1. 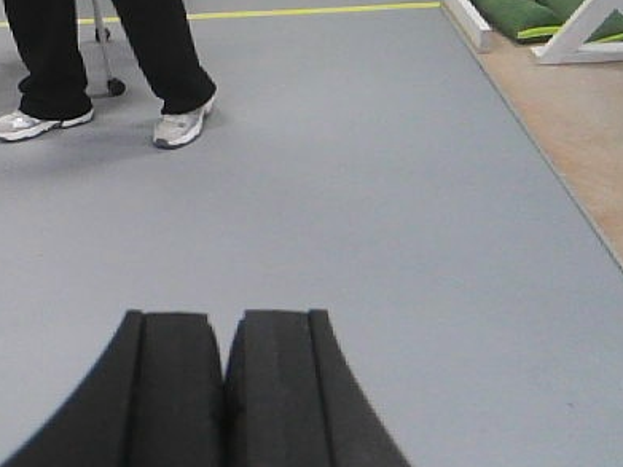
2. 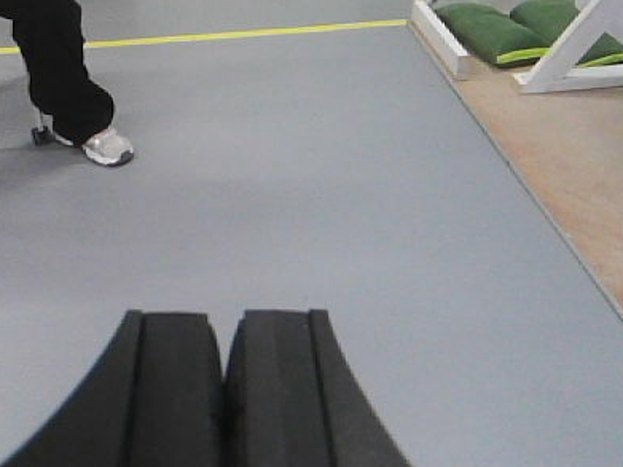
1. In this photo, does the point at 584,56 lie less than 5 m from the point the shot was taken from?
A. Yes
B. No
A
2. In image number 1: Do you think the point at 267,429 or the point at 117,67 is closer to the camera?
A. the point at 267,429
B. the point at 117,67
A
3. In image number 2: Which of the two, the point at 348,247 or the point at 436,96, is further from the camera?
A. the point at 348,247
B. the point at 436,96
B
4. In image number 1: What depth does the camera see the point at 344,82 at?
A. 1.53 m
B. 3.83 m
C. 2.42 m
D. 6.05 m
C
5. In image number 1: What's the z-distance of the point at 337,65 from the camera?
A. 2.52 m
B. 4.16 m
A
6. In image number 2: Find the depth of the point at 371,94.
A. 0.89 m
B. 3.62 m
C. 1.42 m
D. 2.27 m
D
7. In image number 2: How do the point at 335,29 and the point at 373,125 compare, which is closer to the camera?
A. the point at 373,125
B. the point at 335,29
A
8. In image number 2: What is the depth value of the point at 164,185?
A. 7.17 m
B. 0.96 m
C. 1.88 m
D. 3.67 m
C
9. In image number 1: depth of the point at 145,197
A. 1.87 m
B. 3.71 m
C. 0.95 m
A
